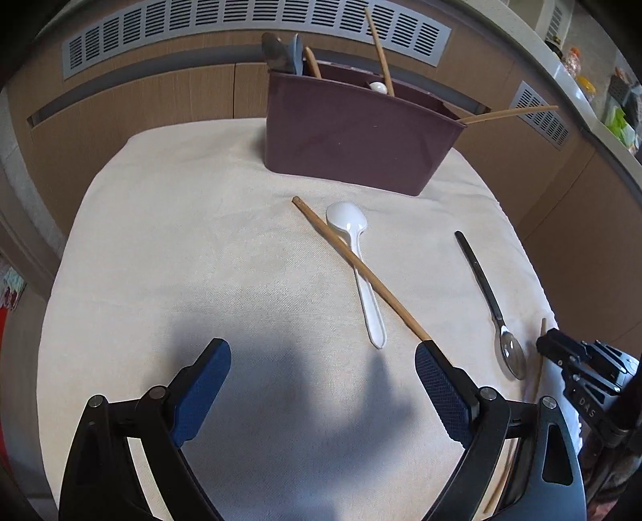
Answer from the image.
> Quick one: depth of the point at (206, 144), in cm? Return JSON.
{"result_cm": 24.5}
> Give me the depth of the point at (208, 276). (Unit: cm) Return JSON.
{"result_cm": 16.2}
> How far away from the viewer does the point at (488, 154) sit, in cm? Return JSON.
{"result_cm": 40.3}
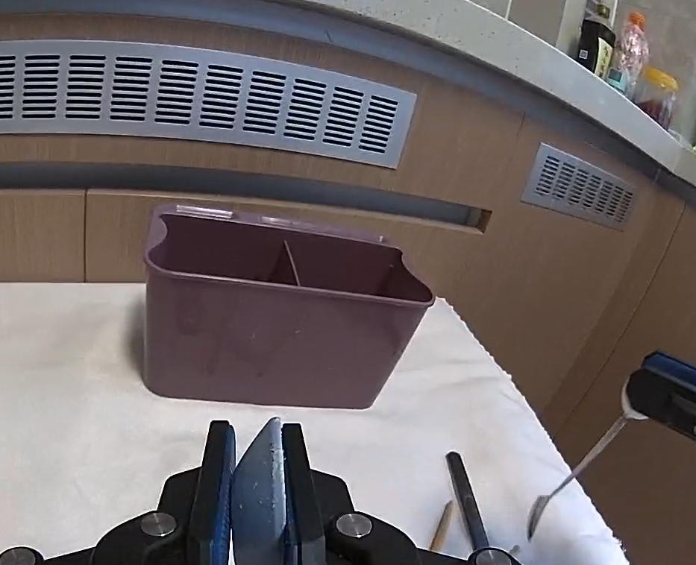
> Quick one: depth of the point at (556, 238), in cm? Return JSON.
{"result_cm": 61.2}
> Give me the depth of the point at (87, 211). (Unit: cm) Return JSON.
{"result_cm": 35.1}
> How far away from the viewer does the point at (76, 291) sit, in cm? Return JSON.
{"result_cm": 36.0}
